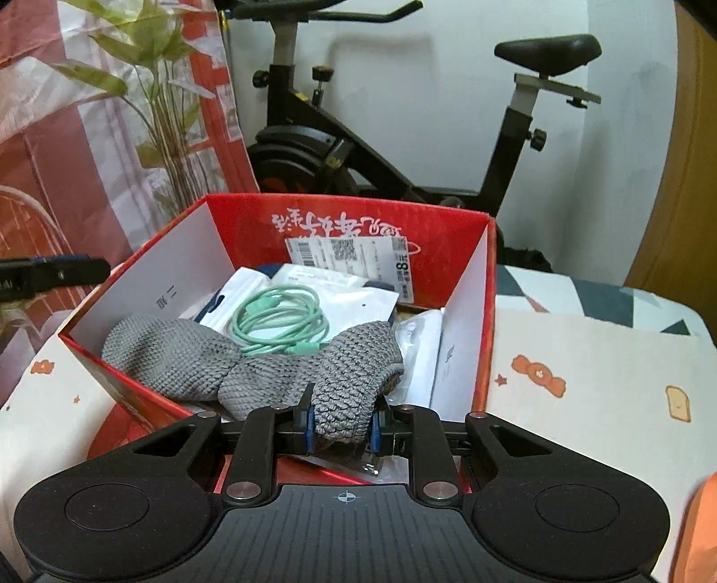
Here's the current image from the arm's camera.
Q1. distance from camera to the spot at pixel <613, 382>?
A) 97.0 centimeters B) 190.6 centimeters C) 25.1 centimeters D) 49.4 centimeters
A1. C

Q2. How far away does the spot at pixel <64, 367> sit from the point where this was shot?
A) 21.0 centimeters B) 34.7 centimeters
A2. B

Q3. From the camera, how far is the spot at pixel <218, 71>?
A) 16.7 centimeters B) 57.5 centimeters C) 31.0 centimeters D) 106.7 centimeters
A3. B

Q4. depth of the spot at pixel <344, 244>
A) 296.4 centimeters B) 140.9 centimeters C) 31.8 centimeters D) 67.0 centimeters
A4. C

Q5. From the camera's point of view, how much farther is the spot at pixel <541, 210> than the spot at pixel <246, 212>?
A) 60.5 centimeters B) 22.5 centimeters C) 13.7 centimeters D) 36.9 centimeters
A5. A

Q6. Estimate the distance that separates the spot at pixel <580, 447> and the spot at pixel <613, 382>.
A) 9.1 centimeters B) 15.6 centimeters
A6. A

